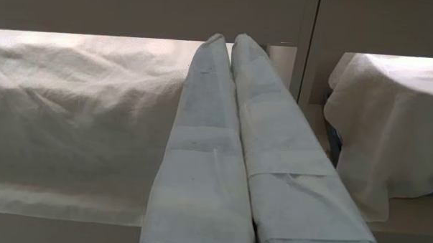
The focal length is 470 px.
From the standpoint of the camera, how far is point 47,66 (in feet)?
2.900

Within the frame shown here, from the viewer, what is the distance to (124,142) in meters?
0.870

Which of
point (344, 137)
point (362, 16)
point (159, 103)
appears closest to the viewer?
point (362, 16)

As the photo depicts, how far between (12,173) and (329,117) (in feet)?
2.109

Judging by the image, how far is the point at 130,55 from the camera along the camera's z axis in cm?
89.2

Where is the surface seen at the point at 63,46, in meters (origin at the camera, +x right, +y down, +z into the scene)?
(-0.301, -0.148, 0.888)

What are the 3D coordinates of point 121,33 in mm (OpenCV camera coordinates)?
(-129, -118, 609)

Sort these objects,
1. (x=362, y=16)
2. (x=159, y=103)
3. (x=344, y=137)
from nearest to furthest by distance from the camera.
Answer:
(x=362, y=16) < (x=159, y=103) < (x=344, y=137)

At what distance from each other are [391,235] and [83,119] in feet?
2.030

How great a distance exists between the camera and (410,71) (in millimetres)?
842

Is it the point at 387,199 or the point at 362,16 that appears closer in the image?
the point at 362,16

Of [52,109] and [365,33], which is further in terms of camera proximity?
[52,109]

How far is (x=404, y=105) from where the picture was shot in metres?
0.834

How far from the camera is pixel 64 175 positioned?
0.903m

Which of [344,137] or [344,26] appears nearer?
[344,26]

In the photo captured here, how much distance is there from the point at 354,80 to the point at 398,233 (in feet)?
0.981

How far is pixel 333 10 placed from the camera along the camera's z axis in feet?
1.915

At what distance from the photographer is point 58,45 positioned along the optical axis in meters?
0.884

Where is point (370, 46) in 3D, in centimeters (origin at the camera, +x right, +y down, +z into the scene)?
(20.2, -10.0, 62.0)

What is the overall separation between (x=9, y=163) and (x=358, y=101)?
0.688 metres

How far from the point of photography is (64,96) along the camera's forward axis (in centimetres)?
85.4

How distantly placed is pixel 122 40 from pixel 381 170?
0.553 m

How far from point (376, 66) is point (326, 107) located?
140 mm
